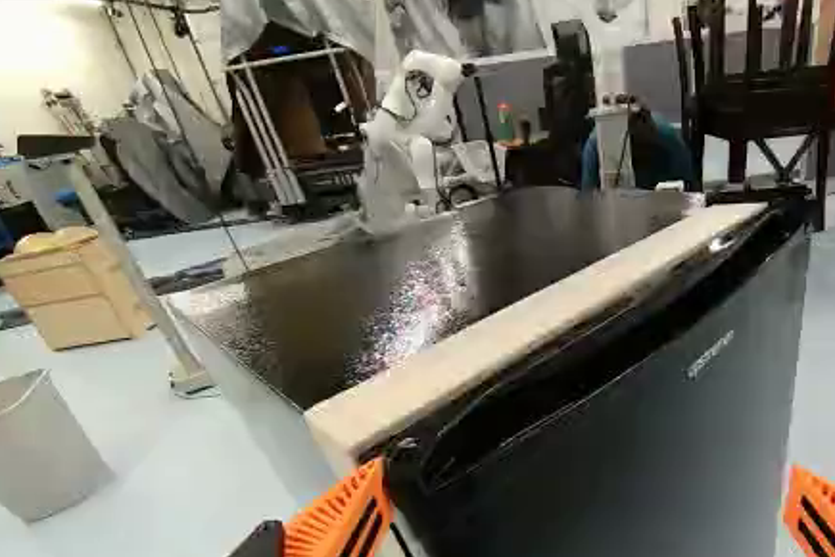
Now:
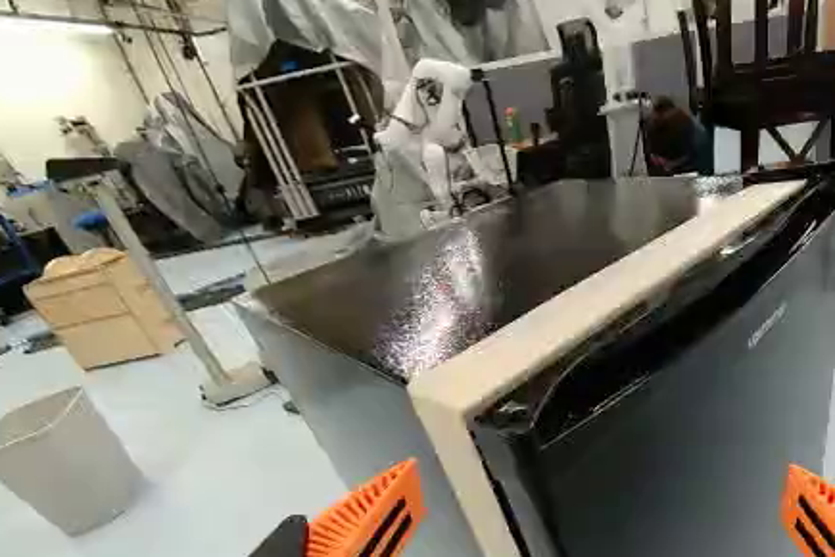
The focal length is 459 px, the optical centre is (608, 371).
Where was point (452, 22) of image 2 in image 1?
[448, 14]
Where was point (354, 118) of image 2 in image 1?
[343, 105]
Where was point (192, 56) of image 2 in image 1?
[184, 34]
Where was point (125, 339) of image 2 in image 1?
[96, 320]
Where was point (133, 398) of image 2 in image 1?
[100, 382]
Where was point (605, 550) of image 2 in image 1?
out of view
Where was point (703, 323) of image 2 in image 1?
[632, 354]
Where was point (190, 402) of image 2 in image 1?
[159, 389]
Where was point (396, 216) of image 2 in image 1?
[382, 207]
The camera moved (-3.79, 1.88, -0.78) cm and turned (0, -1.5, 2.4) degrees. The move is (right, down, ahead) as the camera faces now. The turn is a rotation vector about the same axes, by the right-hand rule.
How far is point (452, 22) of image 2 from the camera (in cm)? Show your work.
Match in image 1: (448, 14)
Lens distortion: small
Without the rotation = (448, 14) rotated by (0, 1.5, -2.4) degrees = (447, 24)
Disparity in x = 447 − 452 = -5 px, too small to triangulate
Depth by eye ≈ 333.3 cm
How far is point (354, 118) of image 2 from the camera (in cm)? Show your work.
Match in image 1: (343, 105)
Lens distortion: small
Without the rotation = (343, 105) rotated by (0, 1.5, -2.4) degrees = (348, 120)
Disparity in x = 348 − 354 = -6 px, too small to triangulate
Depth by eye ≈ 449.0 cm
